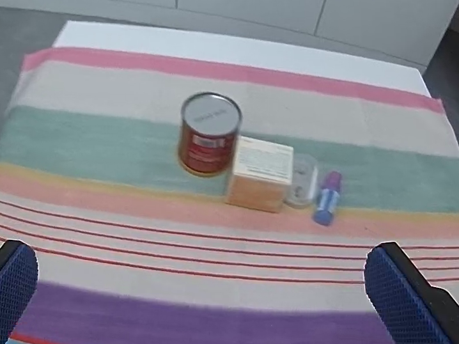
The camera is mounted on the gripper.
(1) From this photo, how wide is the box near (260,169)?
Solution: 0.053 metres
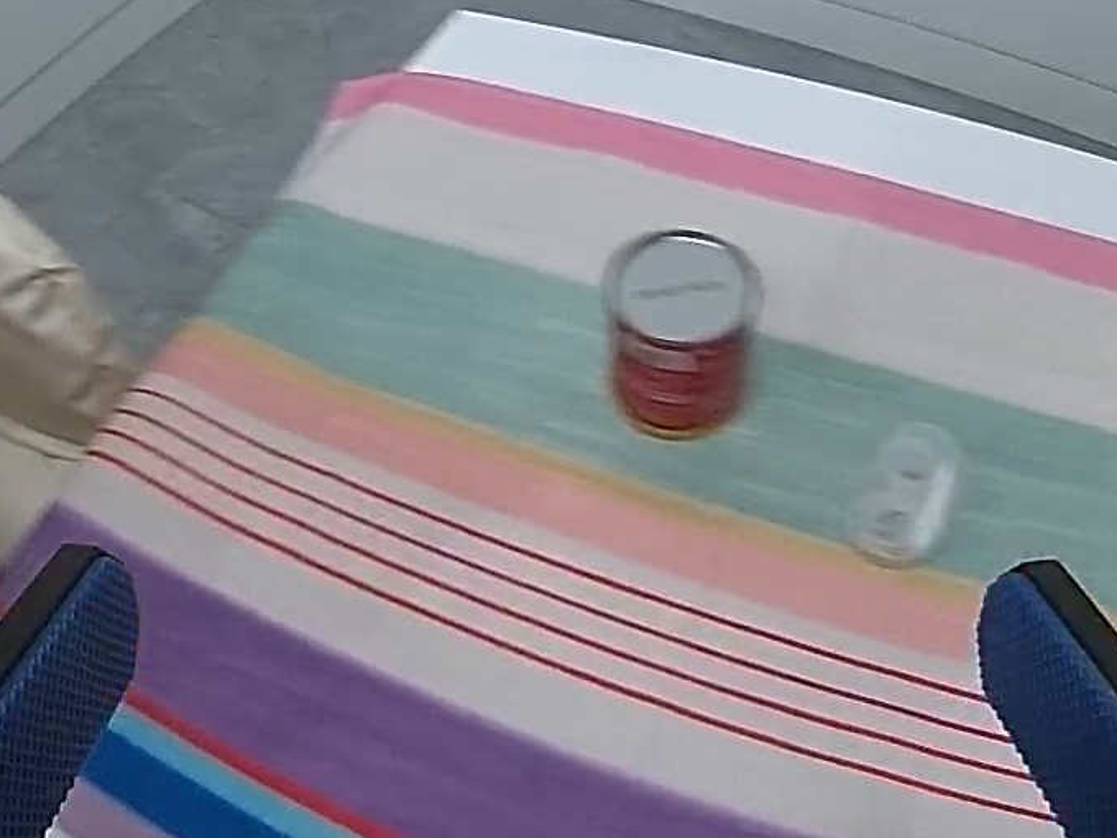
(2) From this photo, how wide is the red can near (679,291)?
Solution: 0.051 metres
